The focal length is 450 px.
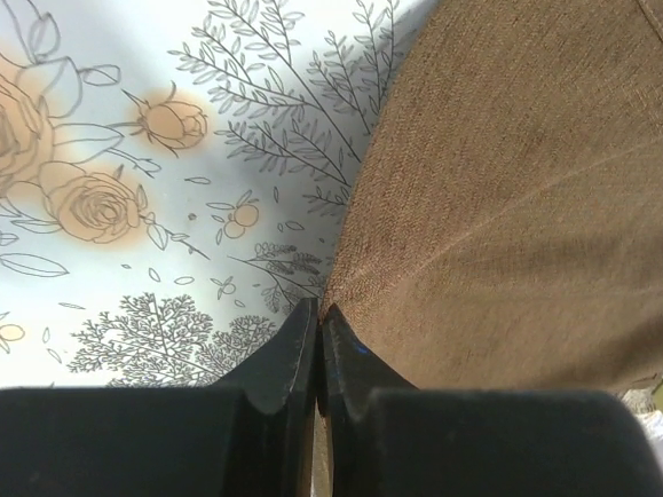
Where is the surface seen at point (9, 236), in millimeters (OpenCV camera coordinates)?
(-105, -4, 143)

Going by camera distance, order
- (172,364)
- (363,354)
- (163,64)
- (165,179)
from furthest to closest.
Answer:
(172,364) > (165,179) > (163,64) > (363,354)

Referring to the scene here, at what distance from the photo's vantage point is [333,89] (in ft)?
0.523

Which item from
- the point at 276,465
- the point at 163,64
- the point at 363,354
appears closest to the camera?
the point at 276,465

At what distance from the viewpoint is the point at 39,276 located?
15.4 cm

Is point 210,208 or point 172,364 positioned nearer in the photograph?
point 210,208

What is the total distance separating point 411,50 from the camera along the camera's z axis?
0.160 m

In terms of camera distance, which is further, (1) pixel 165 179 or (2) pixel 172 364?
(2) pixel 172 364

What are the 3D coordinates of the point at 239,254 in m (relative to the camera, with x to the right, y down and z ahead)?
(-0.038, 0.003, 0.184)

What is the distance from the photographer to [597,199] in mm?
241

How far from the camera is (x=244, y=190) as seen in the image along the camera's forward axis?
168 millimetres

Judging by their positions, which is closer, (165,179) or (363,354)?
(363,354)

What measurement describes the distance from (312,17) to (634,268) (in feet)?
0.879

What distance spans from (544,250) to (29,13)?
0.239 meters

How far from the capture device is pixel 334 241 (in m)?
0.201

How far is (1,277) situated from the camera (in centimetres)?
14.9

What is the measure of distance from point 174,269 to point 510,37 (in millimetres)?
157

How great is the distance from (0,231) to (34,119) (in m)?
0.040

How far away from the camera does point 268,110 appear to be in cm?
15.4

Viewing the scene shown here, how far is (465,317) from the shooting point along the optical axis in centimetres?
25.2

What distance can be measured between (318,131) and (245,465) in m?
0.142

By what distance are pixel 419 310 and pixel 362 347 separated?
0.441 feet

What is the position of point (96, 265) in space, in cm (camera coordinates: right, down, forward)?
(-8.5, 0.6, 16.1)
